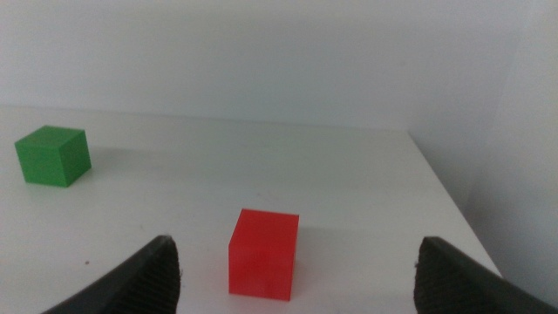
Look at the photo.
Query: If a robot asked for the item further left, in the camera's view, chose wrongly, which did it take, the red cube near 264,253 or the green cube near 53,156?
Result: The red cube.
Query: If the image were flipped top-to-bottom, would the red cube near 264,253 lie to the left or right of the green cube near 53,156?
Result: Right.
